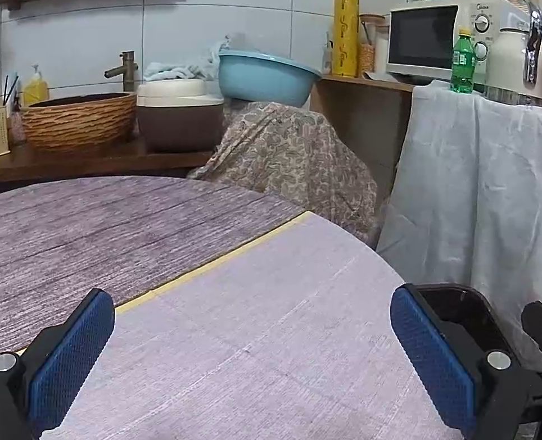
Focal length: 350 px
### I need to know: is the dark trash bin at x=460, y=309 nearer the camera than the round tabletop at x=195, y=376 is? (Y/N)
N

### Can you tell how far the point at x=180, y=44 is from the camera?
114.3 centimetres

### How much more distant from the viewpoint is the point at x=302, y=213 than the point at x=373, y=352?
26.0 centimetres

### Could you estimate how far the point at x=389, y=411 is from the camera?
22.3 centimetres

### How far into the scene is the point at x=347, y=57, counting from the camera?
115.3 centimetres

